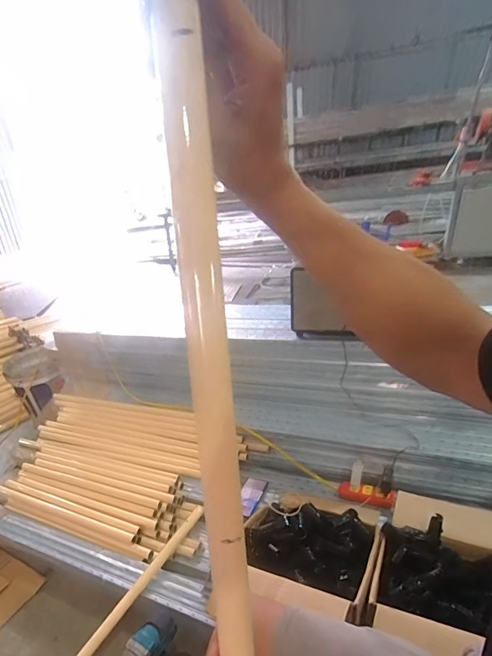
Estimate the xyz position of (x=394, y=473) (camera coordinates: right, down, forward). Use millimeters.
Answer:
(447, 468, 1163)

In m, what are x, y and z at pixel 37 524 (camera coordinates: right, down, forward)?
(-0.653, 0.624, 1.044)

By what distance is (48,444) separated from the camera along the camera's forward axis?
4.498 feet

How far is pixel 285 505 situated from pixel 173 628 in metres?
0.450

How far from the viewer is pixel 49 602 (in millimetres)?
920

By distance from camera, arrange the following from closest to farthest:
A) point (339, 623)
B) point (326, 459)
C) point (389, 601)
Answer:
point (339, 623) → point (389, 601) → point (326, 459)

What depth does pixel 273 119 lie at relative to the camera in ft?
1.064

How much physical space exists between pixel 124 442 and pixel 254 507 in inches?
22.11

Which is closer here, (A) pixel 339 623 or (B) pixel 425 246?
(A) pixel 339 623

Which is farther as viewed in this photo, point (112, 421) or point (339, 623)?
point (112, 421)

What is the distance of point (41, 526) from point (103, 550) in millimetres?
253

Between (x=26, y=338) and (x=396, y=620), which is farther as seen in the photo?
(x=26, y=338)

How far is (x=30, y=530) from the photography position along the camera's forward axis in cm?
102.3

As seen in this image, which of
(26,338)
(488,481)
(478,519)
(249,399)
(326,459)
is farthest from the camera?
(26,338)

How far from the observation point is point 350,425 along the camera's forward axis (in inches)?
50.97

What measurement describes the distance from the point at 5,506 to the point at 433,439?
4.546 ft

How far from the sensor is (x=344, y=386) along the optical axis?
1349 millimetres

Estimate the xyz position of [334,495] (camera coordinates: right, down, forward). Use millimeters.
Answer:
(286, 559, 1196)

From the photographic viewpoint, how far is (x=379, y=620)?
2.035 ft

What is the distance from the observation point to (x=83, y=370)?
1714 mm

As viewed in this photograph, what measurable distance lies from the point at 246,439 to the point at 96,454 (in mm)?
546

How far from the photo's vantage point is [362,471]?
1217 millimetres

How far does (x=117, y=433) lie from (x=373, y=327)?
4.067 ft
